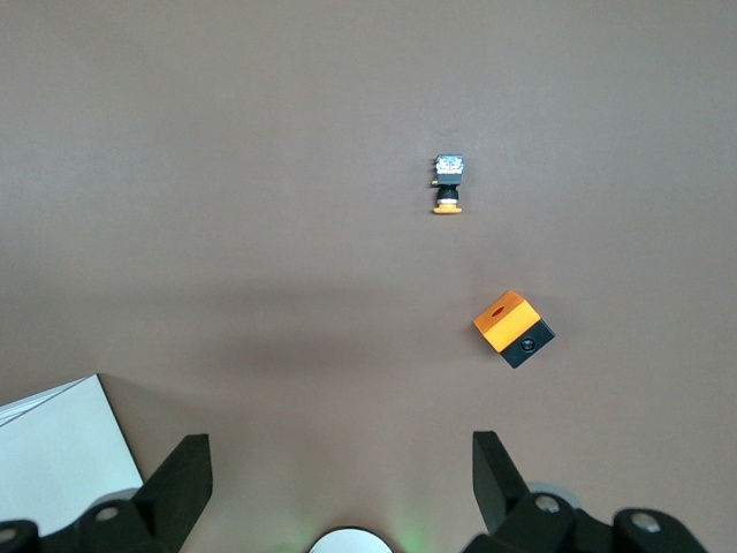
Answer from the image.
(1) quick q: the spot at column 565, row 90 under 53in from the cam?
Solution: Yes.
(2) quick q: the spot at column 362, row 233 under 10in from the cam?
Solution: No.
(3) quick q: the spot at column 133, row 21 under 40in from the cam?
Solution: Yes.
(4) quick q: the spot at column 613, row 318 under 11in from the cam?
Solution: No.
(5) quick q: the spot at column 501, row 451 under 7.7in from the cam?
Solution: Yes.
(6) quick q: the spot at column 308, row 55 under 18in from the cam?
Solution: No.
